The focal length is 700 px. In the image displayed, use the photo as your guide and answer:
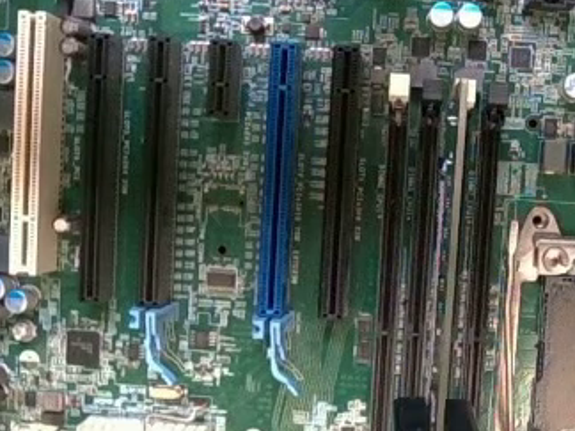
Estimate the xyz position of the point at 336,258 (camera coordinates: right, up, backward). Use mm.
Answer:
(17, -14, -231)

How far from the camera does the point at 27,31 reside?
238 mm

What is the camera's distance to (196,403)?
248mm

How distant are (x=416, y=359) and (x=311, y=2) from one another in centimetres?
12.6

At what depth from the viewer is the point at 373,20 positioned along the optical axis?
23.5cm

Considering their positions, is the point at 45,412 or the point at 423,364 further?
the point at 45,412

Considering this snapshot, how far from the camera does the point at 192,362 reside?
250 millimetres

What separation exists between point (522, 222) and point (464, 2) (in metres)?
0.077

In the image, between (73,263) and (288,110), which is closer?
(288,110)

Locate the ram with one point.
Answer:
(455, 250)

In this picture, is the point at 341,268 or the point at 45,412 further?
the point at 45,412

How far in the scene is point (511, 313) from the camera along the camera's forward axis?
0.229 m

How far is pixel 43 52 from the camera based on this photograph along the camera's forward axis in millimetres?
237

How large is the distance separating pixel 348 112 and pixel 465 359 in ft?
0.302

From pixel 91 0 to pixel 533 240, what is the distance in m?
0.171

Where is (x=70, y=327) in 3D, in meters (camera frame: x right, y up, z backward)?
(-0.075, -0.039, -0.256)

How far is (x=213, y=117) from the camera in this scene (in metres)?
0.242

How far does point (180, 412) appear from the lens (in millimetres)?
251
